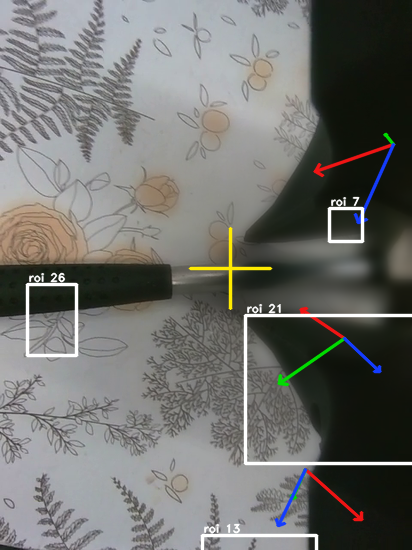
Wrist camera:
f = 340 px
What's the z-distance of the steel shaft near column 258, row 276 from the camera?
Estimated at 144 mm.
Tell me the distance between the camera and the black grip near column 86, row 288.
Estimated at 128 mm.
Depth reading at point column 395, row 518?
The depth is 30 mm.
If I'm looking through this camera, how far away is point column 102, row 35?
Point column 102, row 35 sits about 148 mm away.
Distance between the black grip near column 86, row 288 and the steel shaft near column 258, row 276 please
Just about 70 mm.
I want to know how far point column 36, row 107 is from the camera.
142 mm from the camera.
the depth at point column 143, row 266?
It's roughly 137 mm from the lens.
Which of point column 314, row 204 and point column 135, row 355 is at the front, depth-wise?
Point column 314, row 204, I think.
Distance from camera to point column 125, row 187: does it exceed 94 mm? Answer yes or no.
yes
